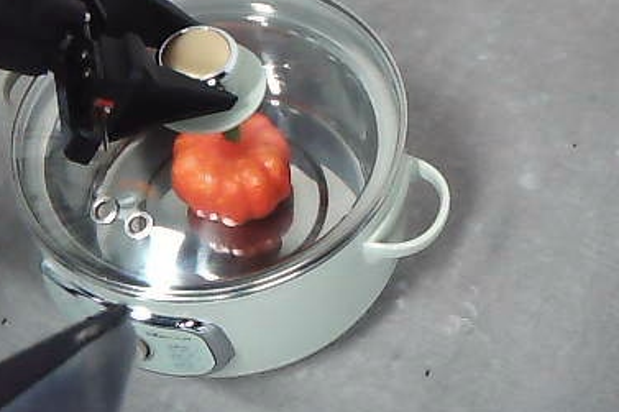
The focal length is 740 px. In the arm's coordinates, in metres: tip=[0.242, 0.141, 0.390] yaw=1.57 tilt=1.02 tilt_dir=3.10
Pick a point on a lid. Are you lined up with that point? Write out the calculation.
Lid: pixel (335, 102)
Going straight down, the gripper lands: below the picture
Offset right in the picture ≈ -0.024 m
Offset up in the picture ≈ 0.308 m
Picture right, in the arm's axes = (cos(yaw), sin(yaw)) = (cos(1.57), sin(1.57)) = (0.001, 1.000)
Picture up, in the arm's axes = (-sin(yaw), cos(yaw)) = (-1.000, 0.001)
Move = offset right * picture right + offset up * picture up = -0.024 * (0.001, 1.000) + 0.308 * (-1.000, 0.001) = (-0.308, -0.024) m
Target = tip + move = (0.242, 0.141) + (-0.308, -0.024) = (-0.066, 0.117) m
Distance to move = sqrt((-0.308)^2 + (-0.024)^2) = 0.309 m
Lined up (within 0.02 m)? 0.309 >= 0.02, so no
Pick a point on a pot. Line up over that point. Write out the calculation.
Pot: pixel (301, 299)
Going straight down, the gripper lands: below the picture
Offset right in the picture ≈ -0.035 m
Offset up in the picture ≈ 0.143 m
Picture right, in the arm's axes = (cos(yaw), sin(yaw)) = (cos(1.57), sin(1.57)) = (0.001, 1.000)
Picture up, in the arm's axes = (-sin(yaw), cos(yaw)) = (-1.000, 0.001)
Move = offset right * picture right + offset up * picture up = -0.035 * (0.001, 1.000) + 0.143 * (-1.000, 0.001) = (-0.143, -0.035) m
Target = tip + move = (0.242, 0.141) + (-0.143, -0.035) = (0.099, 0.106) m
Distance to move = sqrt((-0.143)^2 + (-0.035)^2) = 0.147 m
Lined up before the move (within 0.02 m)? 0.147 >= 0.02, so no
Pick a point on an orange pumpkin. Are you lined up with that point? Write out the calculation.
Orange pumpkin: pixel (233, 166)
Going straight down, the gripper lands: below the picture
Offset right in the picture ≈ -0.085 m
Offset up in the picture ≈ 0.233 m
Picture right, in the arm's axes = (cos(yaw), sin(yaw)) = (cos(1.57), sin(1.57)) = (0.001, 1.000)
Picture up, in the arm's axes = (-sin(yaw), cos(yaw)) = (-1.000, 0.001)
Move = offset right * picture right + offset up * picture up = -0.085 * (0.001, 1.000) + 0.233 * (-1.000, 0.001) = (-0.233, -0.085) m
Target = tip + move = (0.242, 0.141) + (-0.233, -0.085) = (0.009, 0.056) m
Distance to move = sqrt((-0.233)^2 + (-0.085)^2) = 0.248 m
Lined up (within 0.02 m)? 0.248 >= 0.02, so no
